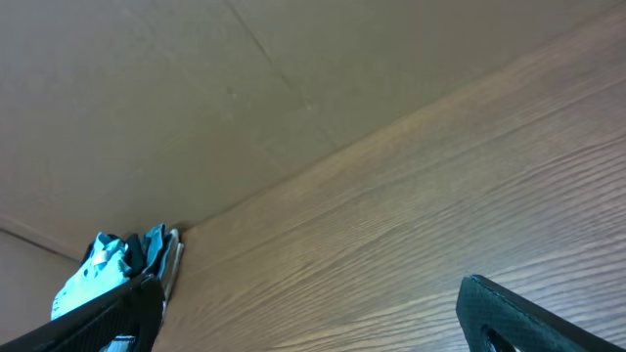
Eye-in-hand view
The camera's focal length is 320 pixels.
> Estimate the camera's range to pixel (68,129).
64.5 cm
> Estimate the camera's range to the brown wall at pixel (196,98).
61.2 cm
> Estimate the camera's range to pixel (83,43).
53.5 cm
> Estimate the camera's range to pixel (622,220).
33.9 cm
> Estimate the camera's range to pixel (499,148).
48.5 cm
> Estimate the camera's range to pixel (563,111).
46.1 cm
